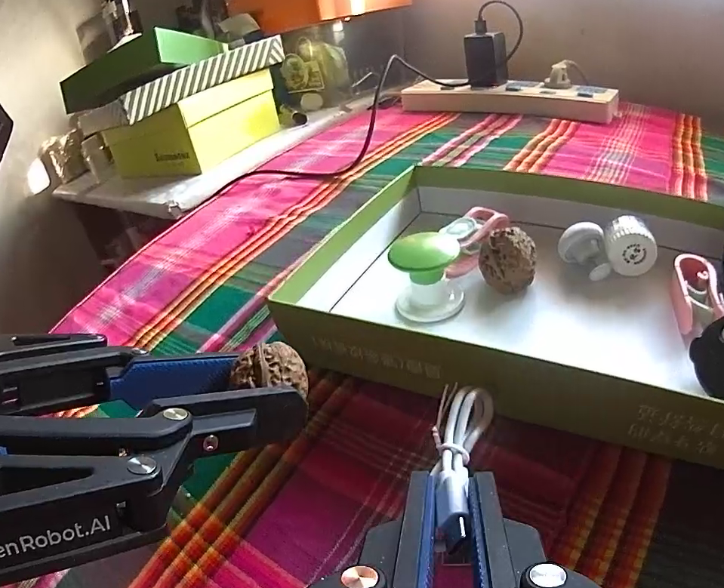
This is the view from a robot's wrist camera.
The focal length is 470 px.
Seen from the camera, the spot at x=498, y=116 lies at a depth of 19 inches.
Going straight from the spot at x=468, y=272 to the spot at x=167, y=40 covers 17 inches.
The Euclidean distance from the spot at x=642, y=463 to the spot at x=308, y=265 measures 7 inches.
Comparing how far the spot at x=374, y=68 and the spot at x=308, y=265 are from the camera, the farther is the spot at x=374, y=68.
The picture puts the spot at x=401, y=426 at a depth of 7 inches.
The Euclidean distance from the spot at x=401, y=426 to the spot at x=374, y=68 measures 26 inches.
The spot at x=167, y=40 lies at roughly 17 inches from the camera.
